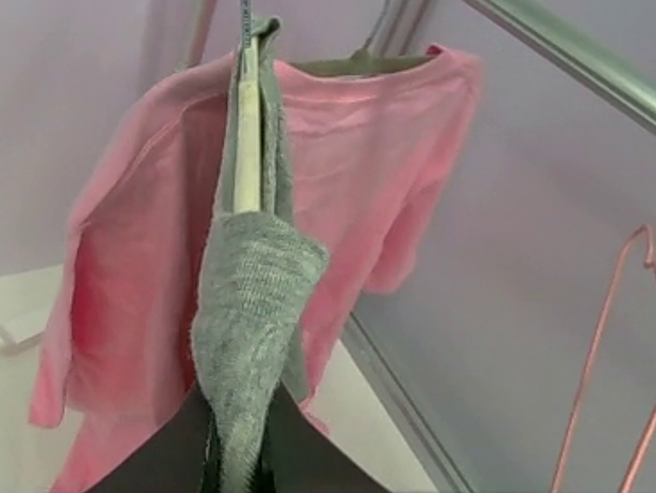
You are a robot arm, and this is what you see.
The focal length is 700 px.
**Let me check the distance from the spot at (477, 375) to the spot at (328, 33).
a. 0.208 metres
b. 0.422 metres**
b

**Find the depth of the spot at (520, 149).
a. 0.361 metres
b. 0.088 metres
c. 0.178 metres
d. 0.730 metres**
d

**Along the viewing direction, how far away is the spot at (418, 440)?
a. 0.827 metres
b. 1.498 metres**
a

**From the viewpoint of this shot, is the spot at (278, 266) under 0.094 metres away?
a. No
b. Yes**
a

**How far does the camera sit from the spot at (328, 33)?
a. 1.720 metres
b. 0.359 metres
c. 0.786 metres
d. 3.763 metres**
c

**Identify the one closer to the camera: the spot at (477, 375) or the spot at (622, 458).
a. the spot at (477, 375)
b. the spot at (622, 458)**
b

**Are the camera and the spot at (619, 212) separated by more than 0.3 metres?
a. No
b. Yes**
b

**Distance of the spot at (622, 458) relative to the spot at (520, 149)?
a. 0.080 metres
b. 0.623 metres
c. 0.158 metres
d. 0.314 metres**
d

